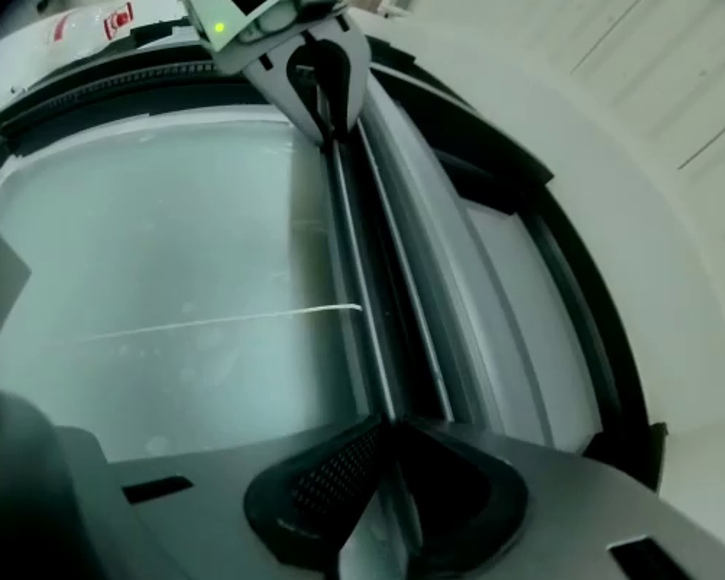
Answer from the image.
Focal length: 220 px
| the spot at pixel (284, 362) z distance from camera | 16.6 centimeters. |
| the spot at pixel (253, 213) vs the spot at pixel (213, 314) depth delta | 5.5 centimeters. |
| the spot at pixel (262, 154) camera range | 27.5 centimeters. |
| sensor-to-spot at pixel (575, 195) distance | 49.3 centimeters. |
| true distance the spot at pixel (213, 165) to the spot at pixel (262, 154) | 6.9 centimeters. |
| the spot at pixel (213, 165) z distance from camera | 24.0 centimeters. |
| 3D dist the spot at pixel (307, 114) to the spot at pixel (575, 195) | 81.4 centimeters. |
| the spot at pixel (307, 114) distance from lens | 16.3 centimeters. |
